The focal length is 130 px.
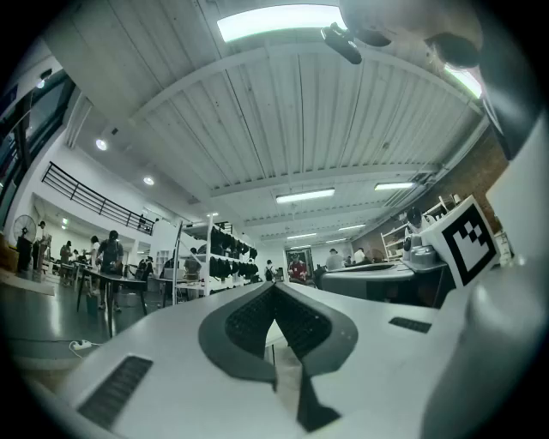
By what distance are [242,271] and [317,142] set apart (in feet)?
8.855

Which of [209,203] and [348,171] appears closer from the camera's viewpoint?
[348,171]

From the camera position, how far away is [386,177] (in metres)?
2.505

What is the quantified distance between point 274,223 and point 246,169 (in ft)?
7.896

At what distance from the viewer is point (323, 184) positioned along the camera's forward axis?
112.27 inches

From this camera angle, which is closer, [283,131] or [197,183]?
[283,131]

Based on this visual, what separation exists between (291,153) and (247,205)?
1904 mm

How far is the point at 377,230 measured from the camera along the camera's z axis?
15.157 ft

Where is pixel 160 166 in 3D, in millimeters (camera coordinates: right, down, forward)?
(-1800, -830, 1576)

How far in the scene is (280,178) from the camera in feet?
8.128

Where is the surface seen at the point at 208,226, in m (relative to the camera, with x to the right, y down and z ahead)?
(-1.002, 0.117, 1.821)

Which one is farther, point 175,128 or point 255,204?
point 255,204

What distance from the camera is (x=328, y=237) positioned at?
5190 millimetres

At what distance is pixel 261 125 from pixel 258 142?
28.7 cm

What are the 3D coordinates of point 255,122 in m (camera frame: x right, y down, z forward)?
(-0.259, -1.295, 1.482)

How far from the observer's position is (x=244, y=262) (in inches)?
100.44

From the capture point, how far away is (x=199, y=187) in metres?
2.354

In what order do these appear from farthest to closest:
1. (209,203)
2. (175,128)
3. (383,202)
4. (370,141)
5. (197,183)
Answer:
(383,202) → (209,203) → (197,183) → (370,141) → (175,128)

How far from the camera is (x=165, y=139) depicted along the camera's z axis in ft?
4.606

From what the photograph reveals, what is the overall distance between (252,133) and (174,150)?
4.227ft

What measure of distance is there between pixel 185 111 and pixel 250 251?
302.5cm

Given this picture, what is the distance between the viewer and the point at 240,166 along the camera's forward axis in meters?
2.216

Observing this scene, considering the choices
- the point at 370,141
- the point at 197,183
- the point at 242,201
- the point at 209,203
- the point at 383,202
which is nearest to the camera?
the point at 370,141
